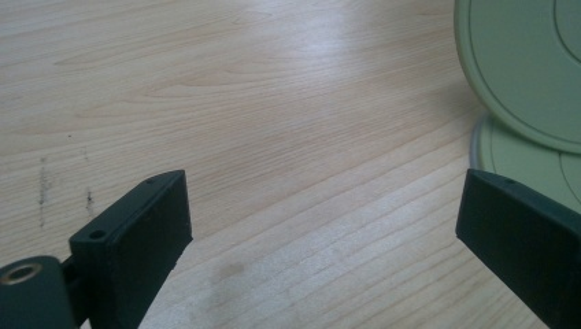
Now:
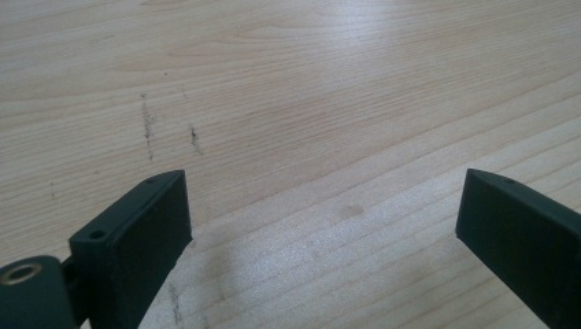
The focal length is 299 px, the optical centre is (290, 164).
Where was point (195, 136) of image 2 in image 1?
[90, 200]
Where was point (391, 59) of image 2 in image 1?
[288, 115]
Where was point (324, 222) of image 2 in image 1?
[205, 283]
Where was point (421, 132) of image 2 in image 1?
[308, 186]
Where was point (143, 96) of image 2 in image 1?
[42, 160]
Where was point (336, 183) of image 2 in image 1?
[221, 242]
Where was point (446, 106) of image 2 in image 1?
[333, 159]
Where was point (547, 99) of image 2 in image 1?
[424, 149]
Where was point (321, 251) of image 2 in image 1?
[198, 313]
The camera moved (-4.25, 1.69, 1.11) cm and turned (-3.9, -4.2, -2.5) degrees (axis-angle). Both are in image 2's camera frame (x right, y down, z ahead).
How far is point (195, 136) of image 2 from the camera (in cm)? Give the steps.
Same point in image 1: (90, 200)
Lens distortion: small
Corrected for the turn = (90, 200) rotated by (3.9, 4.2, 2.5) degrees = (120, 171)
Parallax in x = 120 − 195 = -75 px
Pixels from centre = 120 − 290 = -170 px
Depth = (focal length × move right − pixels from centre × move ahead) ÷ parallax = (299 × (-4.25) − (-170) × 1.11) ÷ (-75) = (-1270.75 − (-188.7)) ÷ (-75) = -1082.05 ÷ (-75) = 14.4 cm
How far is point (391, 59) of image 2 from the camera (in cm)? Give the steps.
Same point in image 1: (288, 115)
Lens distortion: small
Corrected for the turn = (288, 115) rotated by (3.9, 4.2, 2.5) degrees = (313, 94)
Parallax in x = 313 − 391 = -78 px
Pixels from centre = 313 − 290 = 23 px
Depth = (focal length × move right − pixels from centre × move ahead) ÷ parallax = (299 × (-4.25) − 23 × 1.11) ÷ (-78) = (-1270.75 − 25.53) ÷ (-78) = -1296.28 ÷ (-78) = 16.6 cm
